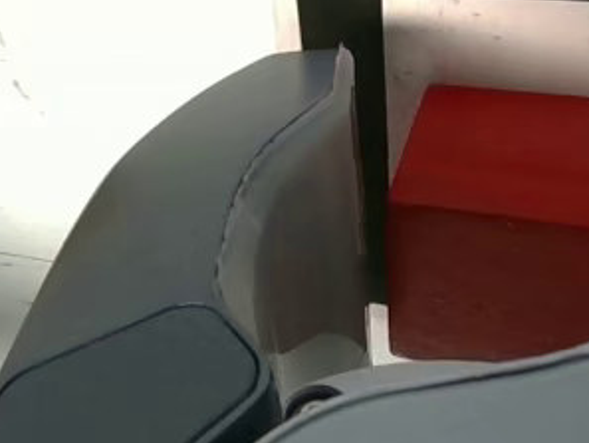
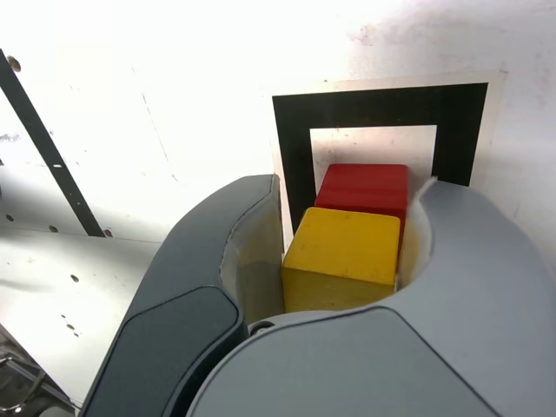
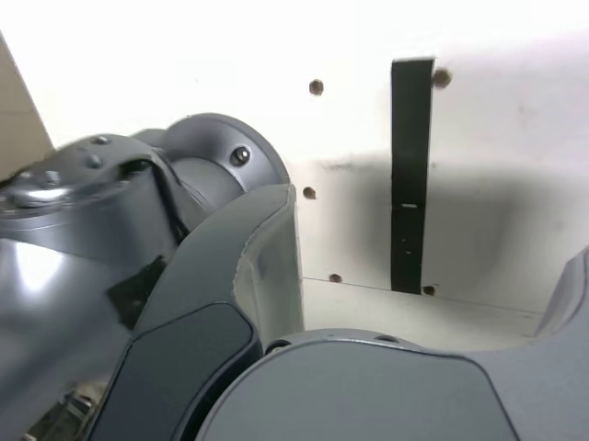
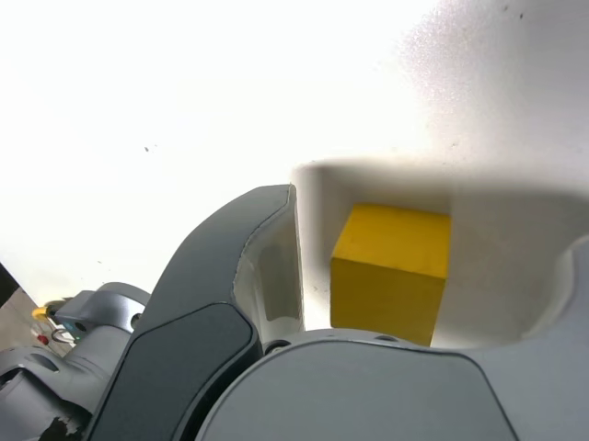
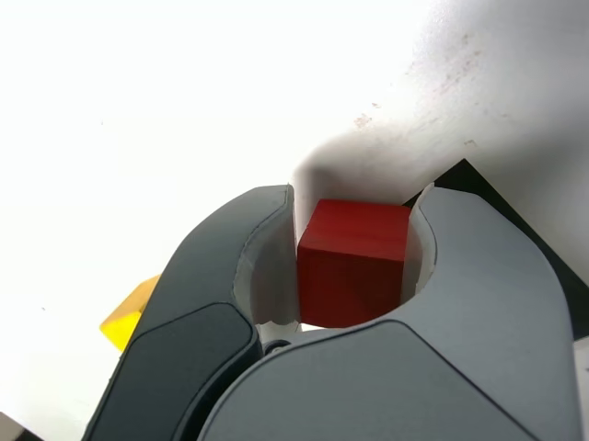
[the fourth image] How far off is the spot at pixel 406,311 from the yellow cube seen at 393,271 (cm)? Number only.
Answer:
1.7
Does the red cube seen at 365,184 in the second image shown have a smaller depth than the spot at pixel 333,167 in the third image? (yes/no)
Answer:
yes
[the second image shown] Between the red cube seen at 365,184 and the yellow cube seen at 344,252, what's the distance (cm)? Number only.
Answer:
5.1
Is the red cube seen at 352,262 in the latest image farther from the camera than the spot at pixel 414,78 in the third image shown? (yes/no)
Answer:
no
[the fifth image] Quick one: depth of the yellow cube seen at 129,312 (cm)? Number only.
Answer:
19.0
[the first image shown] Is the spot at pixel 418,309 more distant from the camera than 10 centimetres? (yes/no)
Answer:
yes
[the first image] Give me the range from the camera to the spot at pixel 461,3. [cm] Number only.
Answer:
14.6
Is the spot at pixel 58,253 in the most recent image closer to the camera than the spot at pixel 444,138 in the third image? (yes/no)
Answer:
no
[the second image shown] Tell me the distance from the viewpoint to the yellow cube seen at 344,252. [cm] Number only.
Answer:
12.6
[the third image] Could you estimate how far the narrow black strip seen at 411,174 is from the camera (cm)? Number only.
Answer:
20.4
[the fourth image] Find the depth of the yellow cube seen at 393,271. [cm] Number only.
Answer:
12.4
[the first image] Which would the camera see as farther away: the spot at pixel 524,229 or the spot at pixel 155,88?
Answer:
spot at pixel 155,88
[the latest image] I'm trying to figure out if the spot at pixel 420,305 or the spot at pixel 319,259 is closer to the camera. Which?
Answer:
spot at pixel 420,305
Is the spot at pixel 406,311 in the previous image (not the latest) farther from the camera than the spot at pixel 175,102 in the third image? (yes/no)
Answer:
no
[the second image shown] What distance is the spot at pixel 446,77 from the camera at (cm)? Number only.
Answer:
14.6
